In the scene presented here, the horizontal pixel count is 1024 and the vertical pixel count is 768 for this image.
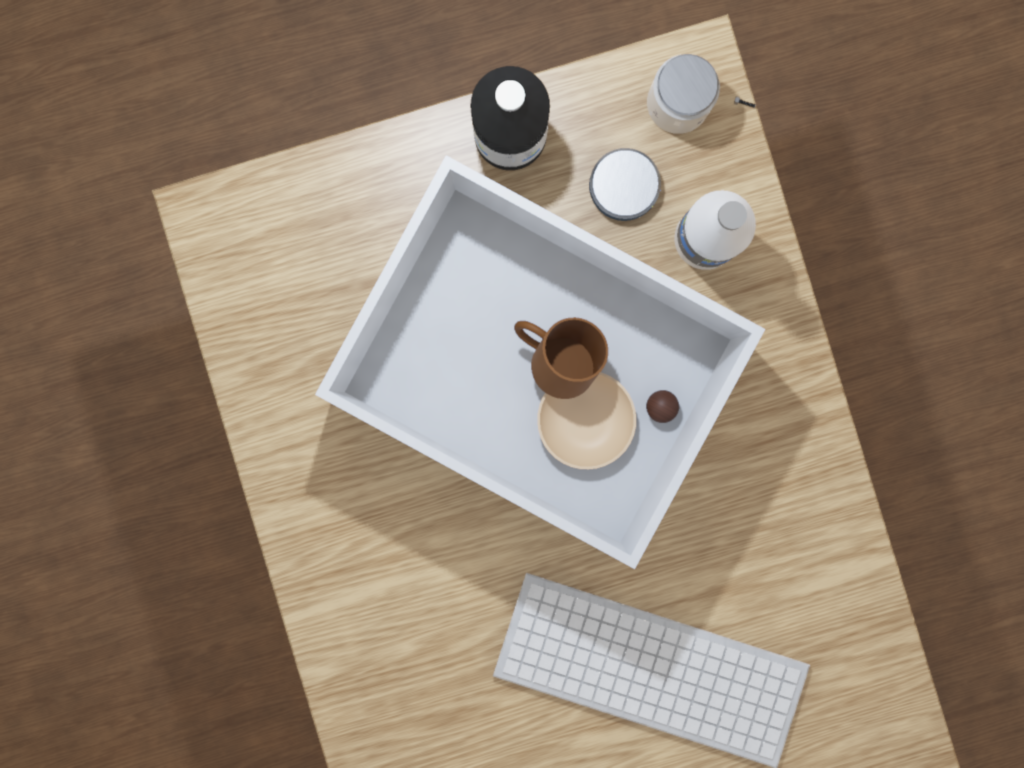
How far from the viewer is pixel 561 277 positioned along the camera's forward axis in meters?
2.458

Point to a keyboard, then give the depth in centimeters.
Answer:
[651, 670], 244.1 centimeters

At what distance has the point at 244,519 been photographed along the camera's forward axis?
338.5 centimetres

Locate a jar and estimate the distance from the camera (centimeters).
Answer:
(683,93), 232.1 centimeters

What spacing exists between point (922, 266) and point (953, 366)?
0.174 meters

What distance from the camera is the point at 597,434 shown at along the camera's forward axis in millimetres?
2452

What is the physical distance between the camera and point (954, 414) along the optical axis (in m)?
3.388

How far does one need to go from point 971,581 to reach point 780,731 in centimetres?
104.9

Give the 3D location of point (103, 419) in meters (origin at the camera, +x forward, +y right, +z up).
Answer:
(3.387, -0.680, -0.059)

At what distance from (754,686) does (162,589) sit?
1.286 meters

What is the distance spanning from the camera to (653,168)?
2.427 meters

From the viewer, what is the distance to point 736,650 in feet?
8.001

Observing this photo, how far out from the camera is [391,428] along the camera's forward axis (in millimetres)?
2239

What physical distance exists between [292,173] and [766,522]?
0.711 metres

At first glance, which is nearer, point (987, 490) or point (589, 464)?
point (589, 464)

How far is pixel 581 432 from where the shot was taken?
245.2 cm

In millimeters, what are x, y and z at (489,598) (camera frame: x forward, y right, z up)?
(2456, -27, -259)

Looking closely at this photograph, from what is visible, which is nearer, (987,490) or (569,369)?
(569,369)
